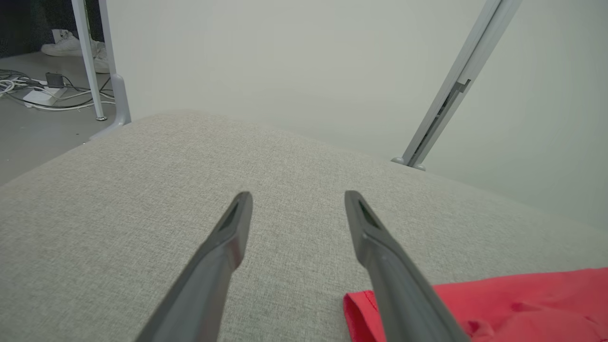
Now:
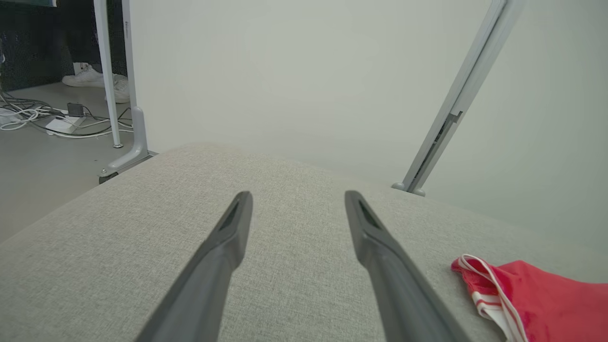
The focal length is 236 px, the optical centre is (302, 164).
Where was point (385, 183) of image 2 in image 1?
[385, 157]
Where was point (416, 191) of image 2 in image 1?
[416, 166]
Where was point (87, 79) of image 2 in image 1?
[68, 47]
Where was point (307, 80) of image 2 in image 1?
[301, 43]
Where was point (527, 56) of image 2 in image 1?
[545, 18]
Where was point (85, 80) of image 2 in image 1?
[66, 48]
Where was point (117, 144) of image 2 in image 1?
[100, 117]
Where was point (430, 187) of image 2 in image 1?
[429, 162]
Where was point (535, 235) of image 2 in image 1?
[542, 213]
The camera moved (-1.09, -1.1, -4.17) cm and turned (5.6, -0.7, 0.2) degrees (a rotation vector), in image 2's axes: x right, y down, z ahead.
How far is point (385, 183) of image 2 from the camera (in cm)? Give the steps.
Same point in image 1: (385, 157)
Lens distortion: small
Without the rotation = (385, 157) rotated by (-5.6, 0.7, -0.2) degrees = (388, 180)
Parallax in x = 388 − 385 = 3 px, too small to triangulate
Depth ≈ 76.3 cm
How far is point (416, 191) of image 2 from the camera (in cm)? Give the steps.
Same point in image 1: (416, 166)
Lens distortion: small
Without the rotation = (416, 166) rotated by (-5.6, 0.7, -0.2) degrees = (420, 189)
Parallax in x = 420 − 416 = 4 px, too small to triangulate
Depth ≈ 75.6 cm
